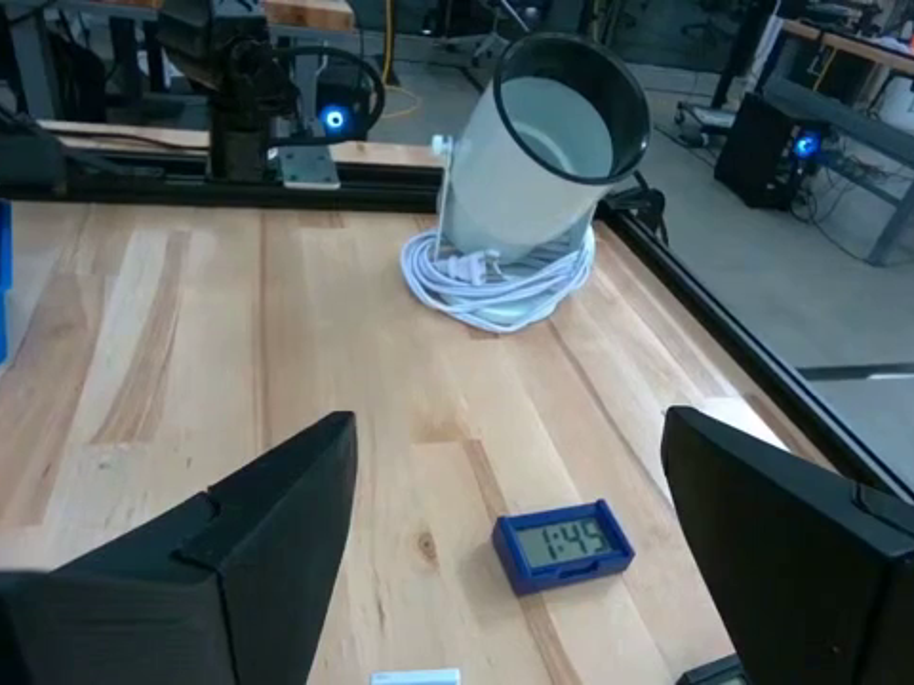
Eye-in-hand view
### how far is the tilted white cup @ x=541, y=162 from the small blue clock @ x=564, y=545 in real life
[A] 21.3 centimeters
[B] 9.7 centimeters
A

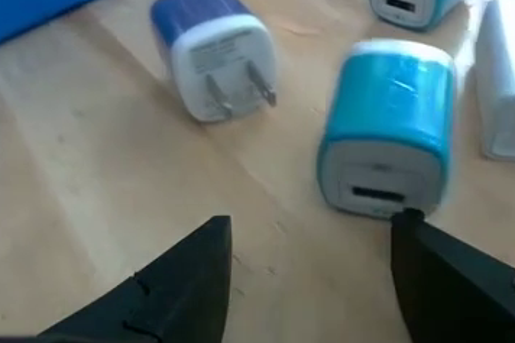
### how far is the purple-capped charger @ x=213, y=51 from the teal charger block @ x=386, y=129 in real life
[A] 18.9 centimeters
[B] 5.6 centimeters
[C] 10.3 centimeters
B

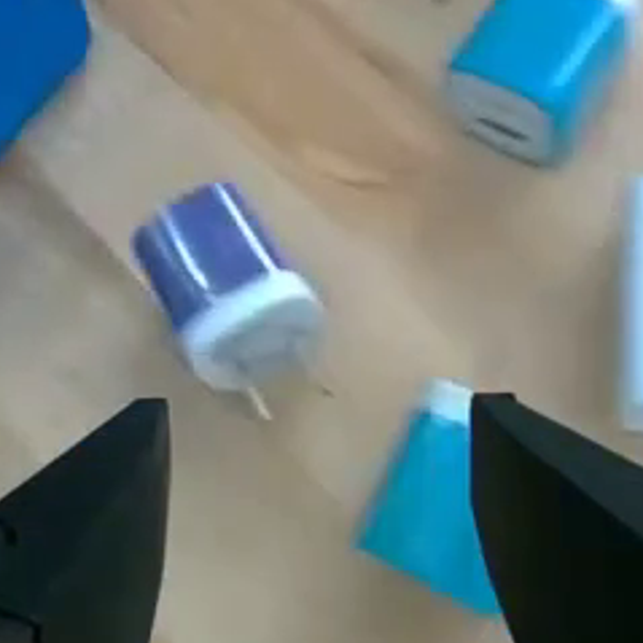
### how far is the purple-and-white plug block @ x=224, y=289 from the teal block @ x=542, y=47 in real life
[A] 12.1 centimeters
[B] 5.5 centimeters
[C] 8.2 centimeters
C

